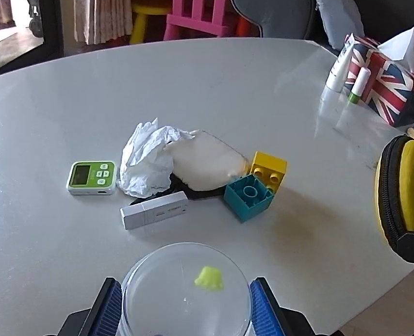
[request] What is the distance between the crumpled white tissue seen at column 145, row 161 and point column 143, row 147, measured point to point? Reply in plain English.
[reply] 12 mm
[request] Of the small yellow scrap seen at column 208, row 278 and the crumpled white tissue seen at column 145, row 161, which has the smaller depth? Reply in plain English.
[reply] The small yellow scrap is closest.
[request] From the camera, how far is the flag-printed tissue box seen at column 396, row 83? Reply in plain English.
[reply] Looks like 418 mm.
[request] closer to camera: the pale pouch seen at column 209, row 166 or point column 10, row 52? Reply in plain English.
[reply] The pale pouch seen at column 209, row 166 is closest.
[request] Hey, which is nearer the camera, point column 68, row 210 or point column 214, row 61? Reply in plain English.
[reply] It's point column 68, row 210.
[request] What is the distance between the camera and the green timer seen at column 91, row 176? Reply in plain English.
[reply] Maybe 269 mm.
[request] Would you say point column 308, row 202 is behind point column 143, row 147, depth-wise, from the camera's view?
[reply] Yes.
